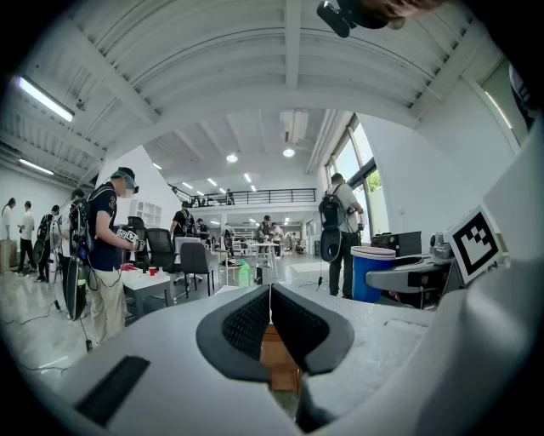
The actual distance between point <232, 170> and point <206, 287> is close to 6.19 meters.
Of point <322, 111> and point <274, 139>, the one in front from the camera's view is point <322, 111>.
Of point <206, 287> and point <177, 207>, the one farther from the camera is point <177, 207>.
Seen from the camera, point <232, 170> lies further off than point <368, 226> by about 3.73 meters.
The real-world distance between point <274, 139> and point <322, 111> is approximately 2.54 meters.
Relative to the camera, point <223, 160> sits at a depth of 6.56 meters.
